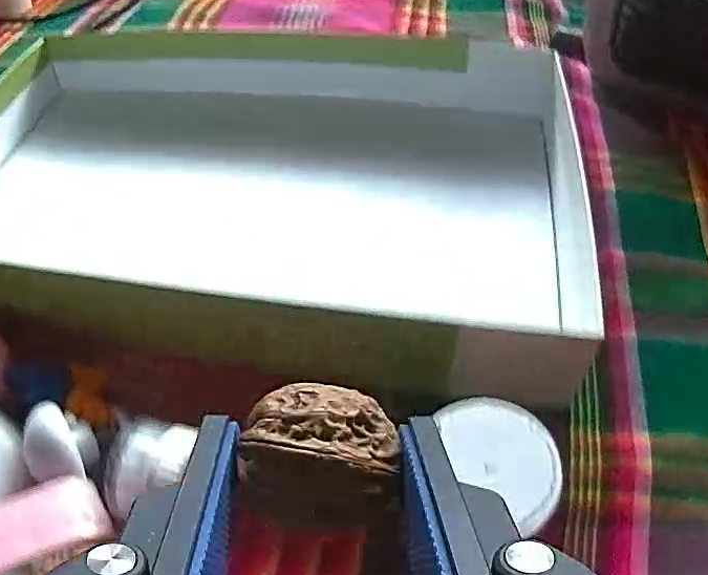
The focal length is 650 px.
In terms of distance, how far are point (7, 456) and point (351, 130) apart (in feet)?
0.597

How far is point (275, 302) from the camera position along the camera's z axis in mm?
160

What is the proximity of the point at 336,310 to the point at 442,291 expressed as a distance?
59 millimetres

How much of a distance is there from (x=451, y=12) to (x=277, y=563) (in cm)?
31.5

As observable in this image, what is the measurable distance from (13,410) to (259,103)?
173mm

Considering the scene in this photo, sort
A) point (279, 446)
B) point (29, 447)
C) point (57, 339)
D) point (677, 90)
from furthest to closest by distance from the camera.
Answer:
point (677, 90) → point (57, 339) → point (29, 447) → point (279, 446)

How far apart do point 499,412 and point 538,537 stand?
0.039 m

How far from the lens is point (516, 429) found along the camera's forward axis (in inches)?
5.50

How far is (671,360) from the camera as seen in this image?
7.39 inches

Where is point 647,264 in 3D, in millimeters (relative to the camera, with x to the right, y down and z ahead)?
(106, -8, 215)

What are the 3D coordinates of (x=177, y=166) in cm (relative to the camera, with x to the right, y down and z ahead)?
(-7.1, -4.9, 25.1)

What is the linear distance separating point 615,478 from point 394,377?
0.069m

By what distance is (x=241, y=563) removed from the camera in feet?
0.490

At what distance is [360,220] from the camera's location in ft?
0.751

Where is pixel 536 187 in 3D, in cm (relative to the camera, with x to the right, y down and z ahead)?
(7.0, -3.8, 23.9)

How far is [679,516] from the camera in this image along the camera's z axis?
153 millimetres

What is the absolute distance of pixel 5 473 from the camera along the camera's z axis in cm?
15.1

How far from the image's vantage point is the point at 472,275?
211 mm

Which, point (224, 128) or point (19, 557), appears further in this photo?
point (224, 128)

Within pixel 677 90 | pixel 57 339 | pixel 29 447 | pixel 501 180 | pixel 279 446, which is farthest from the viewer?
pixel 677 90

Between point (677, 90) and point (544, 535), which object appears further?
point (677, 90)

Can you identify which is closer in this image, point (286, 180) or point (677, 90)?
point (286, 180)

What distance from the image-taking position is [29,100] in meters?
0.268
